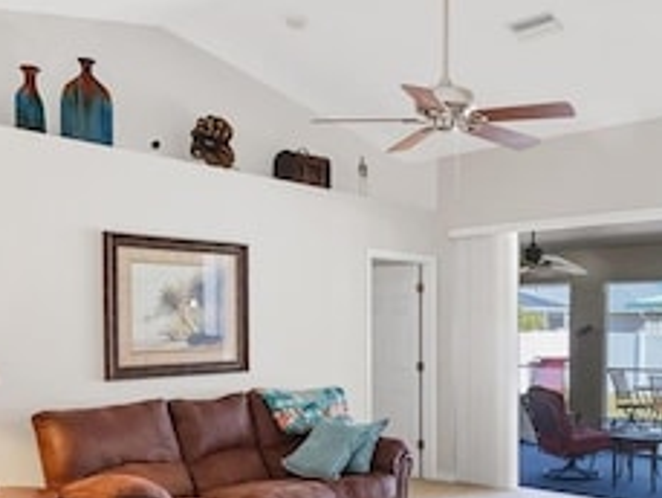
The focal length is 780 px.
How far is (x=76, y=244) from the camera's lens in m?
4.72

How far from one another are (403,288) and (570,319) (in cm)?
360

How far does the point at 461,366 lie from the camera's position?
6592 mm

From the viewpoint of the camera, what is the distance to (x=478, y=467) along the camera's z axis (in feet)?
20.9

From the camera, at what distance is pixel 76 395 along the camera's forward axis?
467 centimetres

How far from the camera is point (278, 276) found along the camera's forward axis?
5.69 m

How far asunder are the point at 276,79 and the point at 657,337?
596 centimetres

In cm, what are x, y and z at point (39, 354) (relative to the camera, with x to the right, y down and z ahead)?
(-159, 60, 454)

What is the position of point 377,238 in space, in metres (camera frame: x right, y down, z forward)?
(0.41, -0.07, 6.39)

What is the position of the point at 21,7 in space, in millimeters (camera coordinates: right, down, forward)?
(-1687, -1328, 4737)

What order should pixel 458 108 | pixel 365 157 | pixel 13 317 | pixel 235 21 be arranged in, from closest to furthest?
pixel 458 108 < pixel 13 317 < pixel 235 21 < pixel 365 157

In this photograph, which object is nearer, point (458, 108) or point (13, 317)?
point (458, 108)

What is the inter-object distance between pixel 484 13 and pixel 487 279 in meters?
2.52

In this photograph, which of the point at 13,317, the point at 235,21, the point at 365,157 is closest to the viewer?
the point at 13,317

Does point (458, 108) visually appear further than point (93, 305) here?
No

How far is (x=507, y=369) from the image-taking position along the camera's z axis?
6332 millimetres

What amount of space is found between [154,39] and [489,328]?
11.0 feet

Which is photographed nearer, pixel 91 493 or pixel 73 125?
pixel 91 493

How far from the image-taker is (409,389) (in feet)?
22.6

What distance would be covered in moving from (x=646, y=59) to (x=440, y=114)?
1930mm

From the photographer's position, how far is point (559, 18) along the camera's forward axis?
178 inches

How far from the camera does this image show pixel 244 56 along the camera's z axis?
5.70m

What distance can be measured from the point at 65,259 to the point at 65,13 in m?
1.45
